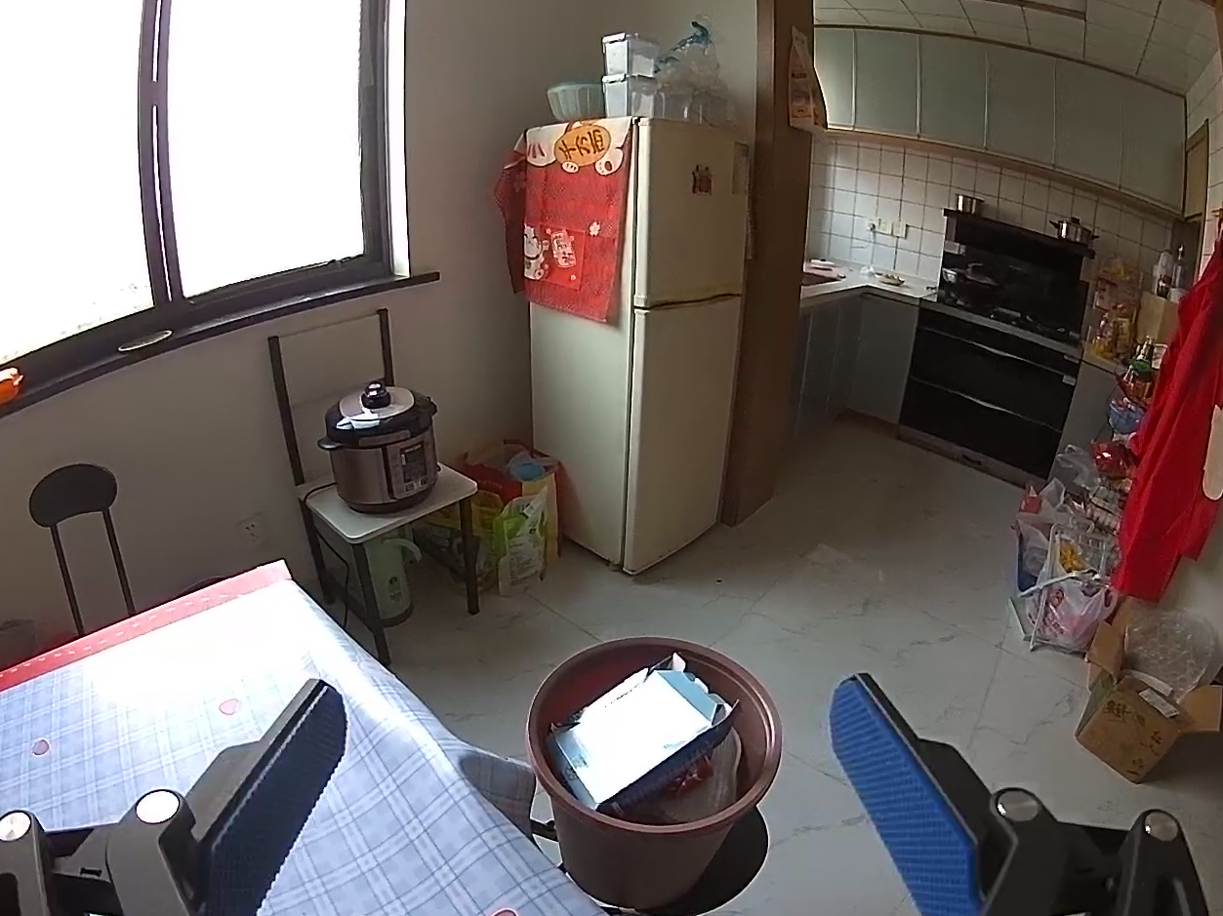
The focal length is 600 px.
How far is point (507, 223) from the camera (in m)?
1.653
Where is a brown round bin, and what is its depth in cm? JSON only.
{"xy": [621, 861], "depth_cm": 52.8}
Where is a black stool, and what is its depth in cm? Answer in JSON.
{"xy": [734, 866], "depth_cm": 67.3}
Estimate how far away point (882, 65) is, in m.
2.268
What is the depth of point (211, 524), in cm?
142.8
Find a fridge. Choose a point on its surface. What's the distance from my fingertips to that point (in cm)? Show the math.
Where the fingertips would meet: pixel (586, 674), depth ≈ 12.9 cm
Fridge: pixel (631, 399), depth ≈ 162.2 cm
Ahead = object depth - fingertip depth = 162.2 - 12.9 = 149.3 cm
Right of the fingertips ≈ 13.6 cm
Down from the fingertips ≈ -33.6 cm
Distance = sqrt(ahead^2 + right^2 + down^2) = sqrt(149.3^2 + 13.6^2 + (-33.6)^2) = 153.6 cm
